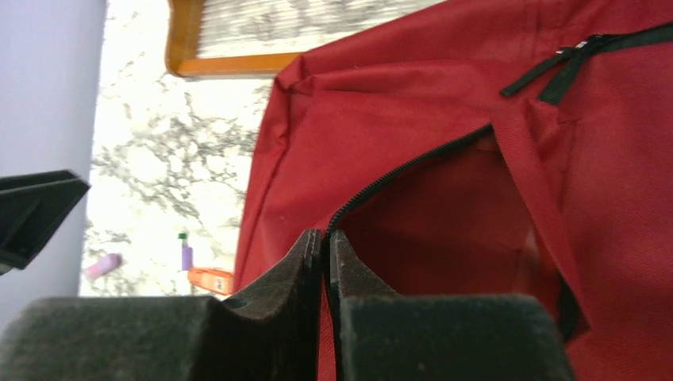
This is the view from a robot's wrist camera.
For someone facing the lens head-on, which arm, right or left, could reach the orange highlighter seen at 213,279 without crossing their body?
(A) right (B) left
(A) right
Gripper yanks the orange highlighter seen at 213,279 sideways, camera view: which way does it go, left or right?
(A) left (B) right
(B) right
